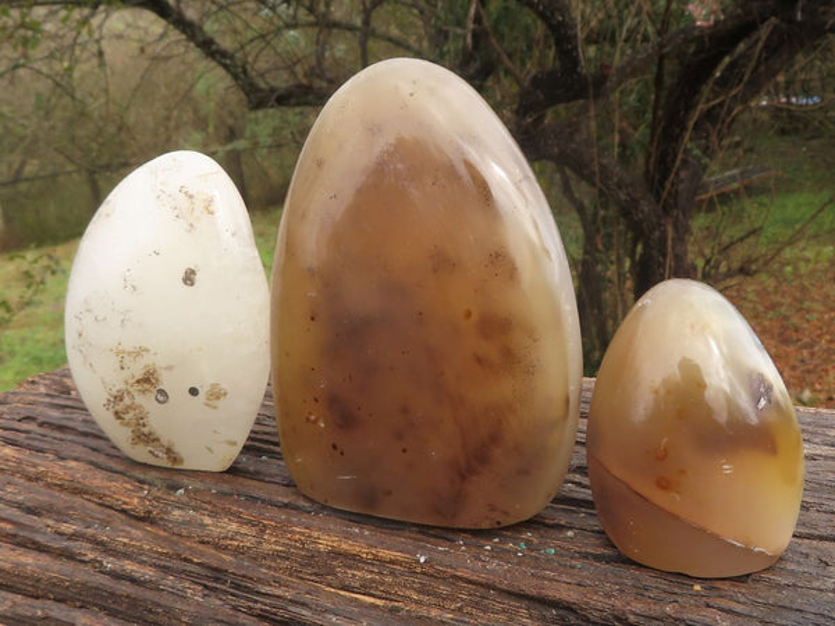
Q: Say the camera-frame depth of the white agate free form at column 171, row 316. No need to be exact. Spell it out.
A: sixteen inches
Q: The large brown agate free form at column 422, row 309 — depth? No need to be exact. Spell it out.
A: fifteen inches
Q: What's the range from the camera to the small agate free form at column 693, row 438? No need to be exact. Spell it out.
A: fourteen inches
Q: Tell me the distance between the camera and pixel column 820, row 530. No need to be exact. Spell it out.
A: fifteen inches
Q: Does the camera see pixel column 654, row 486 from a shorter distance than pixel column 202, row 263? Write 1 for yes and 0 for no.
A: 1
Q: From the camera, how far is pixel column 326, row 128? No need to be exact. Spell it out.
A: fifteen inches
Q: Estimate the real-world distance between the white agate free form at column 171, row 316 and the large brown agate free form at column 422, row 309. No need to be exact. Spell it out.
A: four inches
